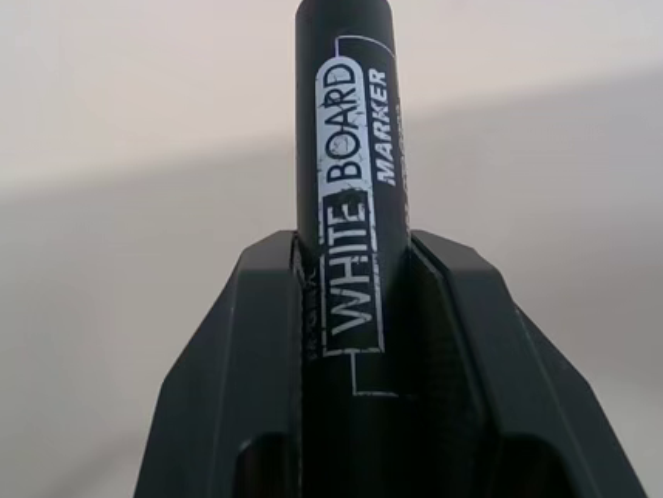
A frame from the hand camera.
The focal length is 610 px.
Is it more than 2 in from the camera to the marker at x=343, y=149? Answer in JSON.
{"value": true}
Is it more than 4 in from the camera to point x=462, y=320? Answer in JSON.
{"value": false}
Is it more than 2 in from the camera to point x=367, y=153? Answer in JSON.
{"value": true}
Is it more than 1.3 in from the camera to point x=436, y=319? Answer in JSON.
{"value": true}
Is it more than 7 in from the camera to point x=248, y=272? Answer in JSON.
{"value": false}
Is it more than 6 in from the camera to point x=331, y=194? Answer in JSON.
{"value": false}
